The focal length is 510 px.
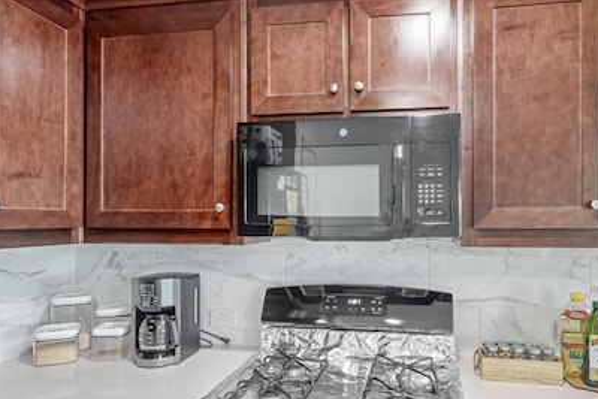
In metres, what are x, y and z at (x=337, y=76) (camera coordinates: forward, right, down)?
(1.68, 0.13, -0.40)

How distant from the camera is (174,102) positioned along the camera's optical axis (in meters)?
1.79

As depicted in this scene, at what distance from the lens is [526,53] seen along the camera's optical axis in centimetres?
156

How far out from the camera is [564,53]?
154cm

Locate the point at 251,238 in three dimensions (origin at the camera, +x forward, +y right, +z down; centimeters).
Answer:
(180, -17, 14)

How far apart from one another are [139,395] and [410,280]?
40.9 inches

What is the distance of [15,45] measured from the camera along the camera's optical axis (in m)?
1.57

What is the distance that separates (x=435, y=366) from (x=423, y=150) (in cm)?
75

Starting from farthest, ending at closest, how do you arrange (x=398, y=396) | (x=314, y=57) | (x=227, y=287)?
(x=227, y=287) > (x=314, y=57) > (x=398, y=396)

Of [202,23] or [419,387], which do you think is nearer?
[419,387]

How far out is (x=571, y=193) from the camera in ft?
4.97

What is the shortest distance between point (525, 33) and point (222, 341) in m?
1.58

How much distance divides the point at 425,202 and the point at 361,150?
256 mm

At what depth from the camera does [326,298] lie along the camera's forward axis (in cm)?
191

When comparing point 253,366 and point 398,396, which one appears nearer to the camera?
point 398,396

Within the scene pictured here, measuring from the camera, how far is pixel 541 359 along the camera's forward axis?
163 cm

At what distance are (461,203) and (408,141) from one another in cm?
25

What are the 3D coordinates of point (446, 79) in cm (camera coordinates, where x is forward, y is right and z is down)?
(161, 46, -38)

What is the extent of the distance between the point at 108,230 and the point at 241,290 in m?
0.58

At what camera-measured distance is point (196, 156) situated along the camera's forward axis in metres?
1.76

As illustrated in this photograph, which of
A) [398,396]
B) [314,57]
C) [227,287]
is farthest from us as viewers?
[227,287]

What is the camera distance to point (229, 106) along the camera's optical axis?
174cm
